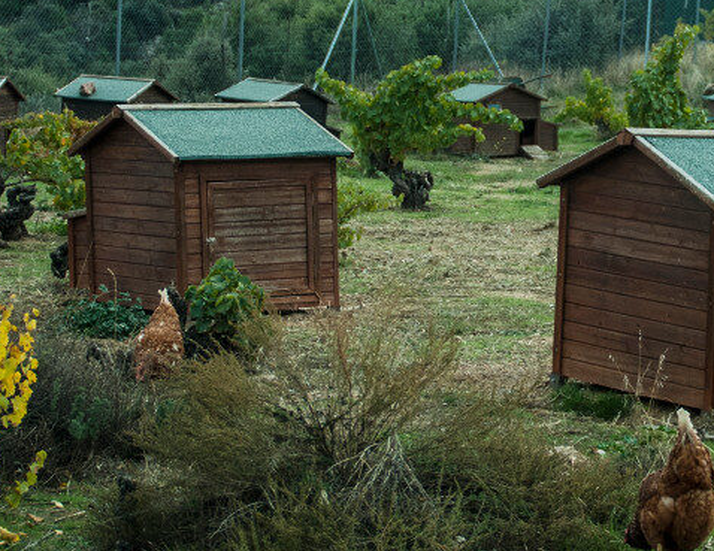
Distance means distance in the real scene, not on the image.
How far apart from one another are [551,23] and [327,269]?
30.6m

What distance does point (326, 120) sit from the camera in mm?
32839

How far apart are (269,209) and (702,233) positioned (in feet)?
18.1

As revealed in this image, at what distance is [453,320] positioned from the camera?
43.9 ft

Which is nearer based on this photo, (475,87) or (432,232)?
(432,232)

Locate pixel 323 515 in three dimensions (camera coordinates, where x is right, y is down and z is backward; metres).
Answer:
(-0.16, 1.12, -6.20)

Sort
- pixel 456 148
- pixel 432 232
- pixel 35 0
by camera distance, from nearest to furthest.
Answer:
1. pixel 432 232
2. pixel 456 148
3. pixel 35 0

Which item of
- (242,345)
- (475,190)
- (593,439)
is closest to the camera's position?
(242,345)

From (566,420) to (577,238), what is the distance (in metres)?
1.57

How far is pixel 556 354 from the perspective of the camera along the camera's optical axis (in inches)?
419

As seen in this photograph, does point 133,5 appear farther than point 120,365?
Yes

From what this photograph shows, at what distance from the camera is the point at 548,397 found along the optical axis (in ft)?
32.8

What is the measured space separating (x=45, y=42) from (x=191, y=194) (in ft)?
89.2

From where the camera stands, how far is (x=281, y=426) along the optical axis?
671 centimetres

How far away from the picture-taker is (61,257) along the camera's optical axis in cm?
1552

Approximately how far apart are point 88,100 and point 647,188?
2151 cm

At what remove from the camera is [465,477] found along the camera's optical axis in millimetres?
6774

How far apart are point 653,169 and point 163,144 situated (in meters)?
5.36

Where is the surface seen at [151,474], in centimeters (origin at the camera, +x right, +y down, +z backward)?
(-119, 115, -774)

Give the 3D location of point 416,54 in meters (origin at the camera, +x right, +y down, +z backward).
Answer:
(1.80, -6.72, -40.82)

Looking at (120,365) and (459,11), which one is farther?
(459,11)

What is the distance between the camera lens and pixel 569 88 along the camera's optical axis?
127ft

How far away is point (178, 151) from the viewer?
1310 centimetres
